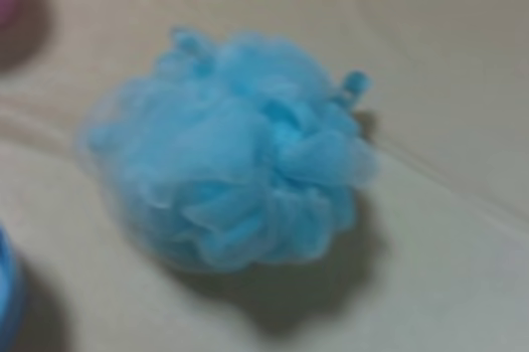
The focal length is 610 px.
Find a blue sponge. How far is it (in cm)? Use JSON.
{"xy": [231, 151], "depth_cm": 28.1}
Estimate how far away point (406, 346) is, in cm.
39.2
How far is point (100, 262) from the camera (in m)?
0.364
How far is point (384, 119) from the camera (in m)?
0.439
